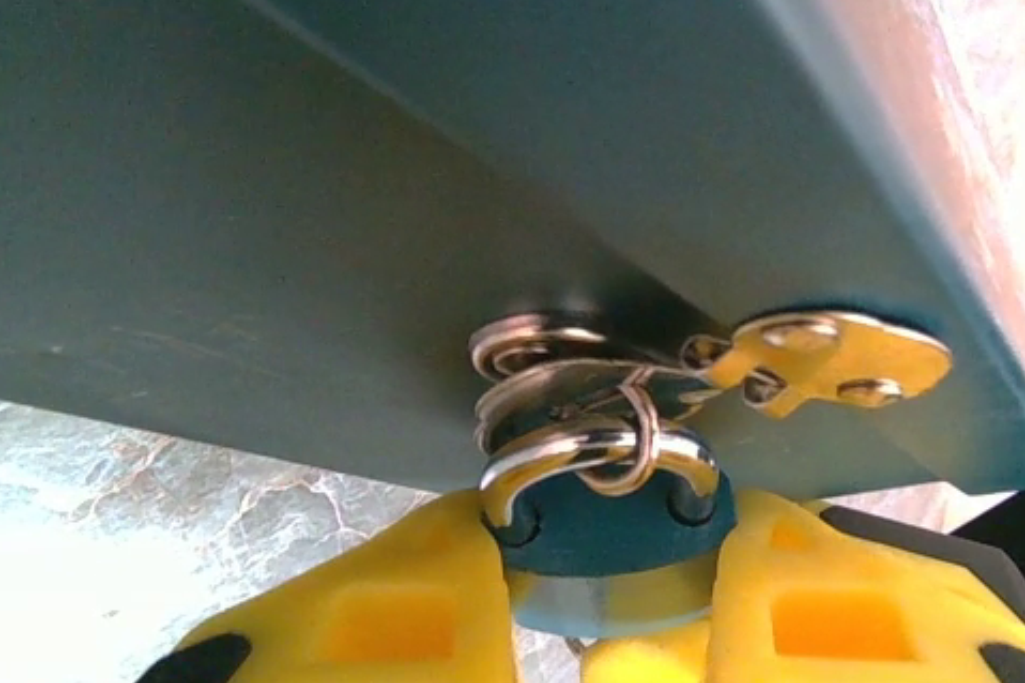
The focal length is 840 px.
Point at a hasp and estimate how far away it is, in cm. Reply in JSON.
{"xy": [827, 358], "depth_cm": 7.0}
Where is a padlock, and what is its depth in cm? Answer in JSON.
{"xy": [615, 517], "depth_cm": 8.2}
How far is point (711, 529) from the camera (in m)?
0.082
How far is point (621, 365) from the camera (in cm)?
7.6
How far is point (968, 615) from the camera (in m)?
0.067
